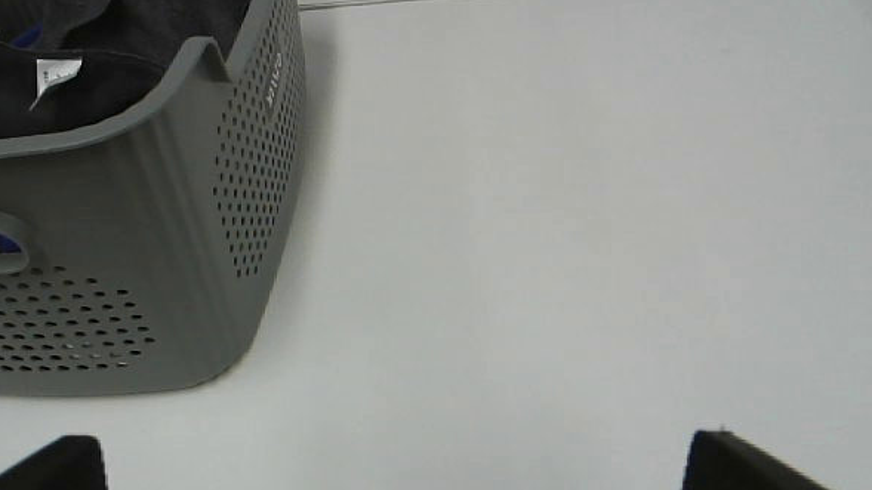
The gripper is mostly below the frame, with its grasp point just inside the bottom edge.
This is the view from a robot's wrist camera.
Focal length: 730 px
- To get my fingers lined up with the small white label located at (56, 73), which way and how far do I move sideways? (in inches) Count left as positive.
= 7.7
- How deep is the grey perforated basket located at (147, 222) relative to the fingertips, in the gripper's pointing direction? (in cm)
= 20.6
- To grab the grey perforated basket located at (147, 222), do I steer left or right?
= left
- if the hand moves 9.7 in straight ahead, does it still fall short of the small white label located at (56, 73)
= Yes
